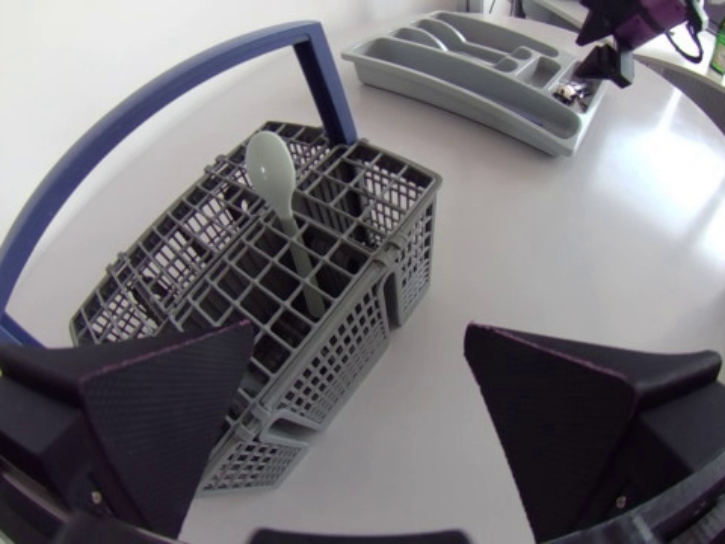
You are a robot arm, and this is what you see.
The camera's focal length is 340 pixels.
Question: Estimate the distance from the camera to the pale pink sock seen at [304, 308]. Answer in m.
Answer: not in view

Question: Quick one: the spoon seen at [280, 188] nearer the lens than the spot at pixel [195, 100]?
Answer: yes

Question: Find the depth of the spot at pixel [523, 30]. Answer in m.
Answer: about 0.573 metres

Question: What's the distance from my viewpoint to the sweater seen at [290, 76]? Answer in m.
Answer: no sweater in this image

